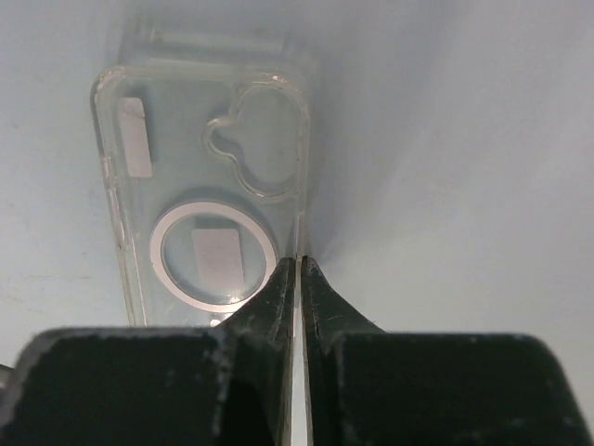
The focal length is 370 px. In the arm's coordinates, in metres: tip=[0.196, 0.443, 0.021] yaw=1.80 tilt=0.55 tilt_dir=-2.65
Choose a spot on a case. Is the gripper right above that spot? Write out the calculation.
Case: at (200, 177)
Where the gripper would land: (295, 257)
Gap right in the picture ≈ -0.036 m
Gap up in the picture ≈ 0.034 m
Picture right, in the arm's axes = (cos(yaw), sin(yaw)) = (cos(1.80), sin(1.80)) = (-0.227, 0.974)
Picture up, in the arm's axes = (-sin(yaw), cos(yaw)) = (-0.974, -0.227)
Move = gap right × picture right + gap up × picture up = -0.036 × (-0.227, 0.974) + 0.034 × (-0.974, -0.227) = (-0.025, -0.043) m
Goal = tip + move = (0.196, 0.443) + (-0.025, -0.043) = (0.171, 0.400) m
Distance to move = √((-0.025)² + (-0.043)²) = 0.050 m
Lined up (within 0.02 m)? 0.050 ≥ 0.02, so no
